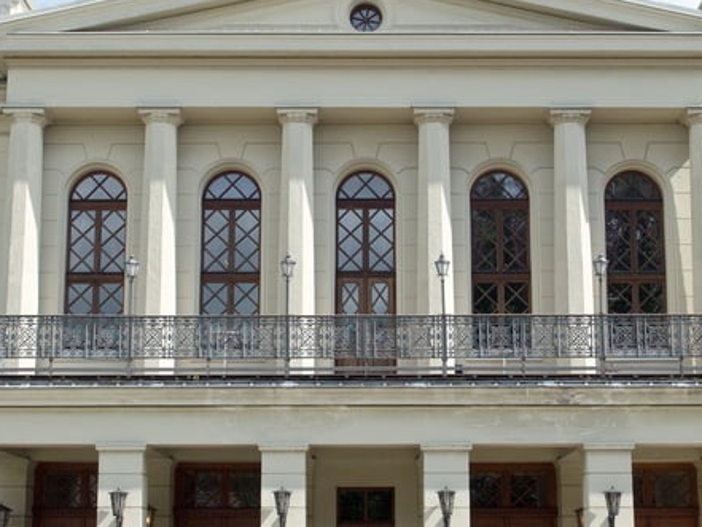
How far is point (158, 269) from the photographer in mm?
21613

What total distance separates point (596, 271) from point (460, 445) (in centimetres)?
443

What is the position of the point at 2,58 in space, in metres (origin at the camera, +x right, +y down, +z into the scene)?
(-5.71, -3.36, 22.22)

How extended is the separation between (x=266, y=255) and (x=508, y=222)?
4.08m

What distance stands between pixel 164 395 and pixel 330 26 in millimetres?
7006

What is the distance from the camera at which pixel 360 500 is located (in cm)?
2187

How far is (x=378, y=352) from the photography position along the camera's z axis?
801 inches

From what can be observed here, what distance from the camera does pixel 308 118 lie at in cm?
2204

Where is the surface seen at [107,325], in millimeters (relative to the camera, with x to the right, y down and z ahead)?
(-3764, 961, 20821)

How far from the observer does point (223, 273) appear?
22342mm

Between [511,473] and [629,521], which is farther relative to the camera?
[511,473]

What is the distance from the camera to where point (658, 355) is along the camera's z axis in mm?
20324

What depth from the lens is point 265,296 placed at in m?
22.0

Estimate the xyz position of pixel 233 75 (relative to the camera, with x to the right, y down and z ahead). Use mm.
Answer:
(-1927, -3070, 22166)

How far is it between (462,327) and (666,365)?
3.36 meters

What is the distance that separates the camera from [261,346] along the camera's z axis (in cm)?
2044

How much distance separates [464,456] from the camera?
18.9 metres

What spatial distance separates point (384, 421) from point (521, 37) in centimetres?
694

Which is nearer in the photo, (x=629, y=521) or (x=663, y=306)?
(x=629, y=521)

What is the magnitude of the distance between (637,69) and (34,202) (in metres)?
10.1

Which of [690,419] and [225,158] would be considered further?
[225,158]
